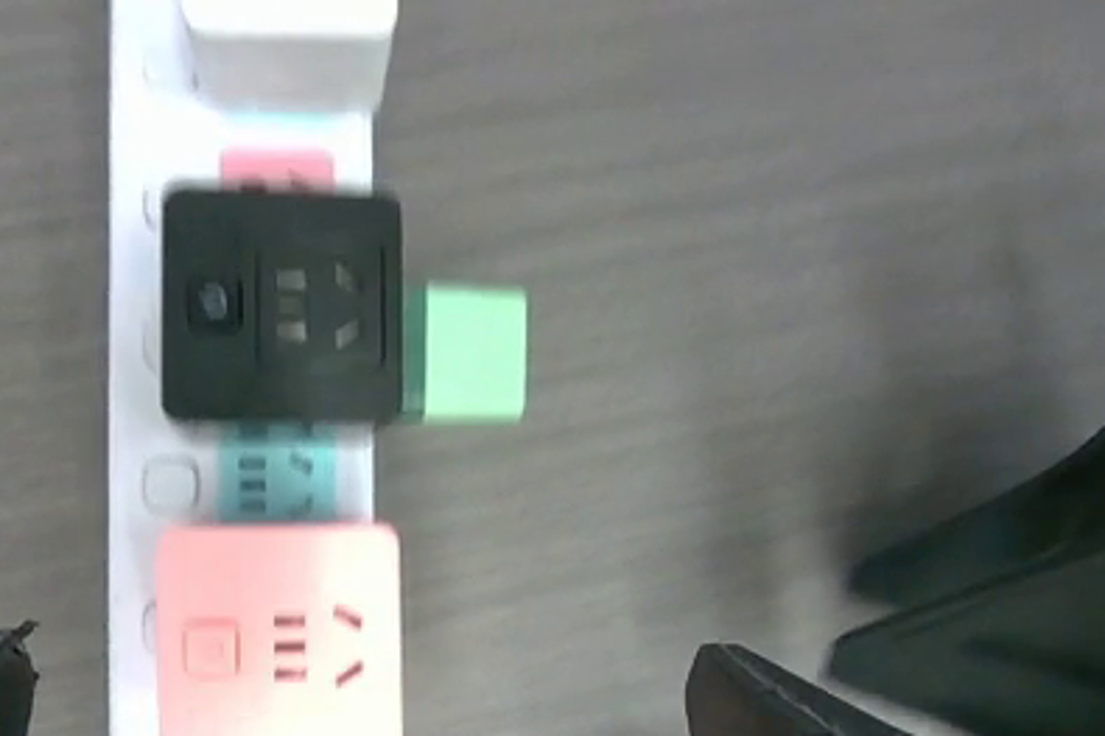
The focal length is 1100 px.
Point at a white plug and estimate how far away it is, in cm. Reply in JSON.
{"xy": [295, 15], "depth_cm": 27.2}
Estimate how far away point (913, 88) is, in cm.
37.8
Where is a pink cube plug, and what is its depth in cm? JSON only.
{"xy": [281, 642], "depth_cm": 26.6}
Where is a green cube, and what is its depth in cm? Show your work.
Pixel: (468, 356)
Edge pixels: (464, 425), (469, 288)
Span in pixels = sqrt((469 - 464)**2 + (425 - 288)**2) = 137 px
Real span ~ 4.2 cm
Depth = focal length * real span / span in pixels = 1100 * 4.2 / 137 = 33.7 cm
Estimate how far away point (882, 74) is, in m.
0.377
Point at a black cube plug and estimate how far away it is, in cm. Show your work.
Pixel: (283, 309)
Edge pixels: (163, 306), (404, 306)
Span in pixels = 404 - 163 = 241 px
Real span ~ 5.8 cm
Depth = focal length * real span / span in pixels = 1100 * 5.8 / 241 = 26.5 cm
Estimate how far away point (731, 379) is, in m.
0.370
